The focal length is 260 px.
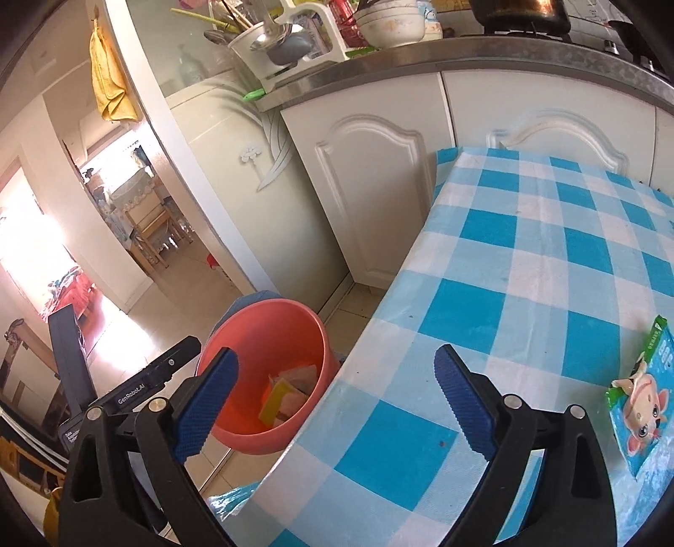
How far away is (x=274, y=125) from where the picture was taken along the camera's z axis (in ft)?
2.019

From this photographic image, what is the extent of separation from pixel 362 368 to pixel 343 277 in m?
0.848

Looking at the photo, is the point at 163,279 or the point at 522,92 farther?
the point at 163,279

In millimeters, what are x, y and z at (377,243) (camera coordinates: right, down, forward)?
(108, -98, 719)

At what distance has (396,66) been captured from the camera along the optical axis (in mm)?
317

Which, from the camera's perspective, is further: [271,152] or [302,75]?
[271,152]

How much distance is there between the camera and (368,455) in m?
0.128

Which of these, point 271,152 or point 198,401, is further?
point 271,152

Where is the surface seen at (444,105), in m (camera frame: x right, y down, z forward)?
(0.181, -0.296, 0.345)

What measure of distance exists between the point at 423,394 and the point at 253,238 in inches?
24.95

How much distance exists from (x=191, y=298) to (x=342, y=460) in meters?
1.692

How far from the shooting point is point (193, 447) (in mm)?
63

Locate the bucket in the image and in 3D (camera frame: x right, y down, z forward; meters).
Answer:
(291, 332), at (-0.077, 0.087, 0.410)

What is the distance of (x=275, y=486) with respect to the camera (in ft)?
0.412

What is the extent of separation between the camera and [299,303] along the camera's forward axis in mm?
355

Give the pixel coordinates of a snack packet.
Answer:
(644, 399)

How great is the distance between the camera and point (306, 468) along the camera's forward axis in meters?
0.132

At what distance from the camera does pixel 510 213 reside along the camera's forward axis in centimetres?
22.8

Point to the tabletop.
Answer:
(526, 269)

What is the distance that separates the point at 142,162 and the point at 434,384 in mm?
3646
